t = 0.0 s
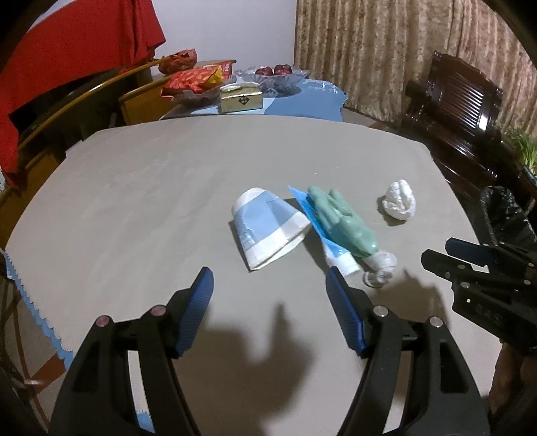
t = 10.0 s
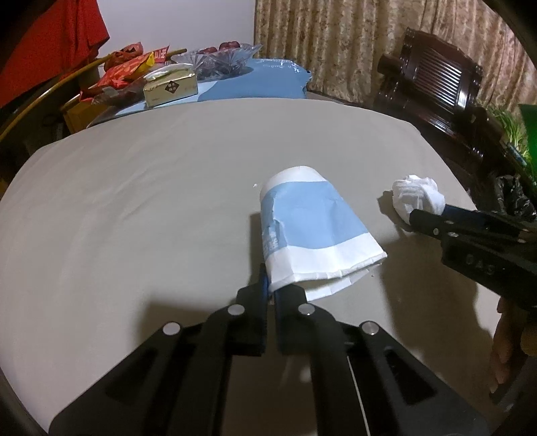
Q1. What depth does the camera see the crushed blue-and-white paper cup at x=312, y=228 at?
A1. 11.4 centimetres

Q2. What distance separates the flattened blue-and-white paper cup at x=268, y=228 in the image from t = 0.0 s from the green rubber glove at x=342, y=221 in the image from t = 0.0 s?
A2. 7.9 centimetres

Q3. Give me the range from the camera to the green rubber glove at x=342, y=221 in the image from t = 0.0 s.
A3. 20.0 centimetres

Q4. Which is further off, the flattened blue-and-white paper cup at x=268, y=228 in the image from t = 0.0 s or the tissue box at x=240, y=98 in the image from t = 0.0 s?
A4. the tissue box

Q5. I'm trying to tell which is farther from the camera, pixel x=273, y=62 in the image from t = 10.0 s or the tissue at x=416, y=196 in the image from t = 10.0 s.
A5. pixel x=273, y=62 in the image from t = 10.0 s

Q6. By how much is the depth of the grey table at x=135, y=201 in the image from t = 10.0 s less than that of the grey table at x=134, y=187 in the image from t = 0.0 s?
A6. 14.2 centimetres

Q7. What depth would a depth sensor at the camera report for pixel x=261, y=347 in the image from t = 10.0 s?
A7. 6.5 centimetres

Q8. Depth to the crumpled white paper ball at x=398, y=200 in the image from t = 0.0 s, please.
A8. 24.1 centimetres

